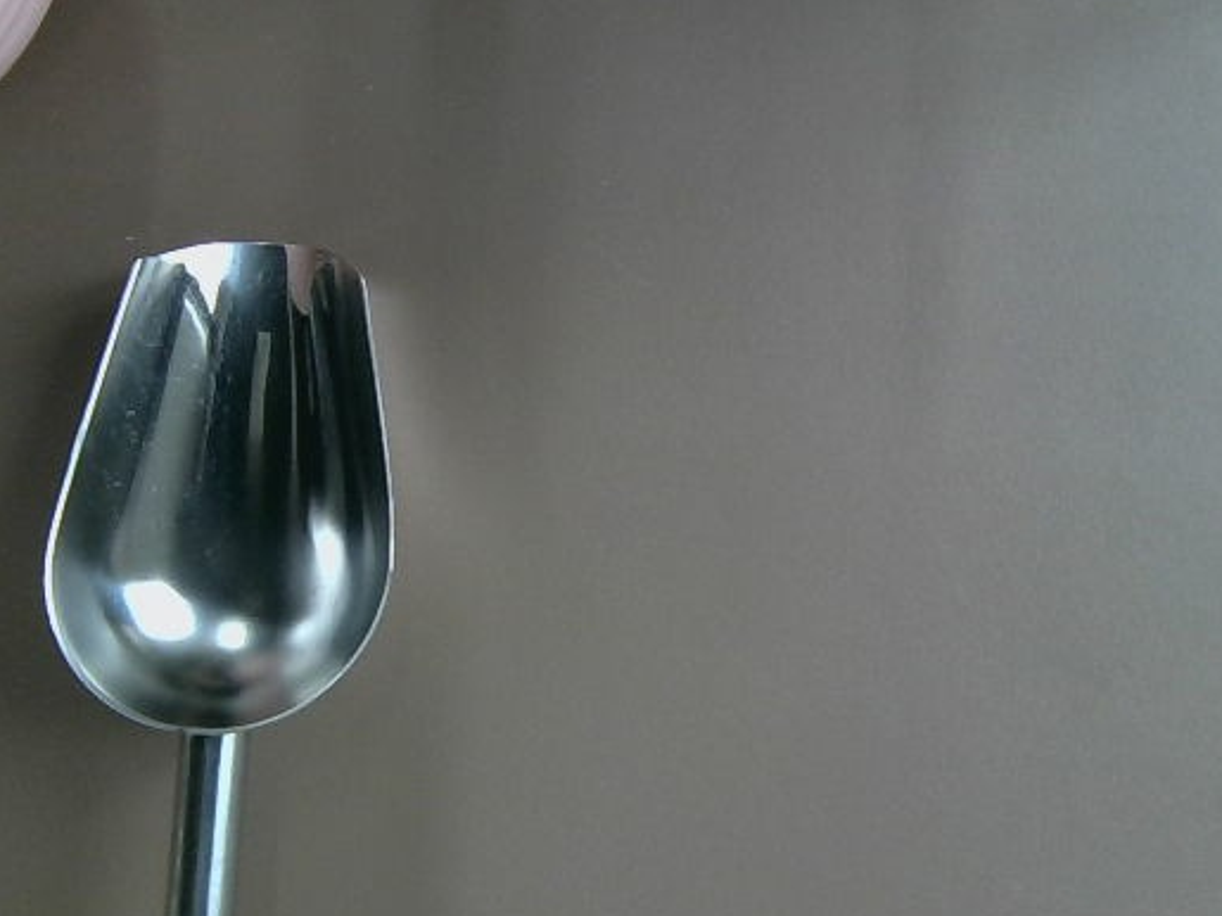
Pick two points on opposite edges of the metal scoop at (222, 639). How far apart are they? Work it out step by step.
Real size ~ 8.6 cm
Edges: (46, 593), (342, 672)
Size in pixels = sqrt((342 - 46)**2 + (672 - 593)**2) = 306 px
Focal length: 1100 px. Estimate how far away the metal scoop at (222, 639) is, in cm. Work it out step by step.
Distance = focal length * real size / size in pixels = 1100 * 8.6 / 306 = 30.9 cm
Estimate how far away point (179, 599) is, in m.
0.322
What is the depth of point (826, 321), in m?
0.348
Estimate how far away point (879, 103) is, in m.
0.346
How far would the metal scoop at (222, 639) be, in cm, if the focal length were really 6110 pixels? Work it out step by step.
Distance = focal length * real size / size in pixels = 6110 * 8.6 / 306 = 171.7 cm
